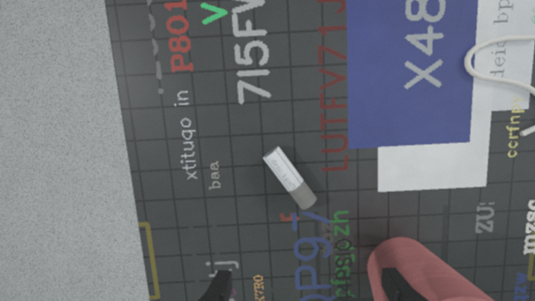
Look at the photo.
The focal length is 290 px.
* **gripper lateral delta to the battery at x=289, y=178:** 8 mm to the left.
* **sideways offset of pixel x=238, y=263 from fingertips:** 50 mm to the left.
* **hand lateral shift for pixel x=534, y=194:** 187 mm to the right.
